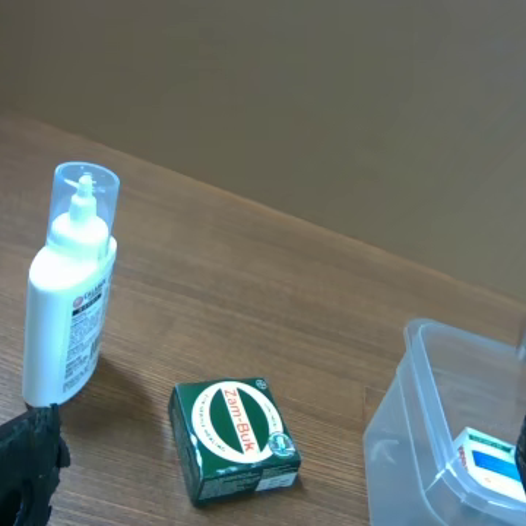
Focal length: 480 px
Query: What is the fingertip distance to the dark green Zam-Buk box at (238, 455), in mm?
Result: 181
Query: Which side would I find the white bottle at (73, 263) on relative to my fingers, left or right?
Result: left
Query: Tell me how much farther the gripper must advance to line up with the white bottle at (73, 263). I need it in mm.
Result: 136
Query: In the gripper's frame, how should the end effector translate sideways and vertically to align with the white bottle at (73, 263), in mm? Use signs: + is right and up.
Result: [-106, -29]
